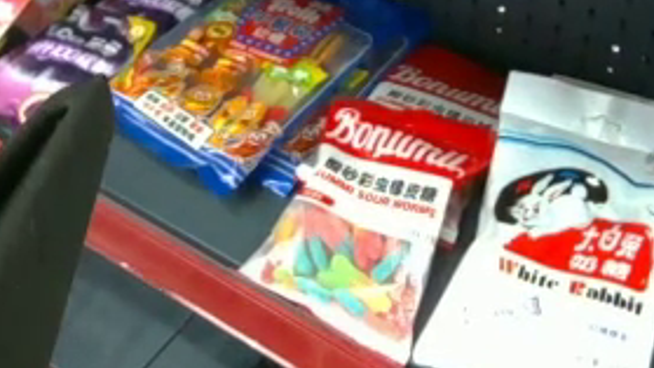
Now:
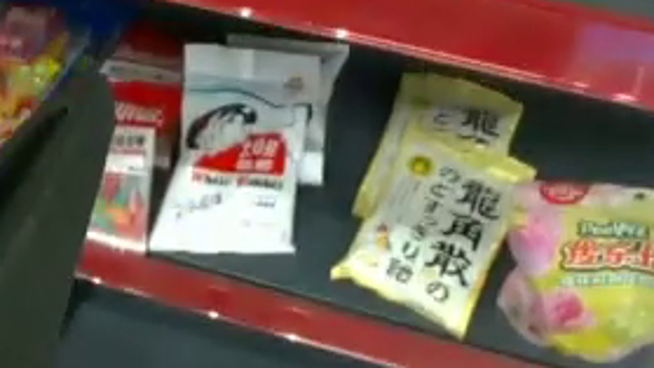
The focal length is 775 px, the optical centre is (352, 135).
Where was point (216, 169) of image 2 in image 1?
[538, 261]
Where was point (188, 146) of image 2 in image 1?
[498, 217]
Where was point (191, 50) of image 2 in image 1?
[516, 81]
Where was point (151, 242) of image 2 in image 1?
[416, 350]
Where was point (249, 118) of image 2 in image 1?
[596, 194]
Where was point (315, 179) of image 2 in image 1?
out of view
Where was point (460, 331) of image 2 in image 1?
out of view
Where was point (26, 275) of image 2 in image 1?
on the gripper
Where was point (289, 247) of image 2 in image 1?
out of view
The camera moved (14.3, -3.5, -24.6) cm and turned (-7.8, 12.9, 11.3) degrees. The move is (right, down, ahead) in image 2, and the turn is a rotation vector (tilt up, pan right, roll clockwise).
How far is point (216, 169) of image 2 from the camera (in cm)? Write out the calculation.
Same point in image 1: (538, 261)
Lens distortion: small
Corrected for the turn = (538, 261) rotated by (7.8, -12.9, -11.3) degrees = (370, 132)
Disparity in x = 370 - 216 = 154 px
Pixels from centre = 370 - 352 = 18 px
Depth = (focal length * move right - pixels from centre * move ahead) / disparity = (775 * 14.3 - 18 * (-24.6)) / 154 = (11082.5 - (-442.8)) / 154 = 11525.3 / 154 = 74.8 cm
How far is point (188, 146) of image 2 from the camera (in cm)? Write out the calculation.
Same point in image 1: (498, 217)
Lens distortion: small
Corrected for the turn = (498, 217) rotated by (7.8, -12.9, -11.3) degrees = (325, 98)
Disparity in x = 325 - 188 = 137 px
Pixels from centre = 325 - 352 = -27 px
Depth = (focal length * move right - pixels from centre * move ahead) / disparity = (775 * 14.3 - (-27) * (-24.6)) / 137 = (11082.5 - 664.2) / 137 = 10418.3 / 137 = 76.0 cm
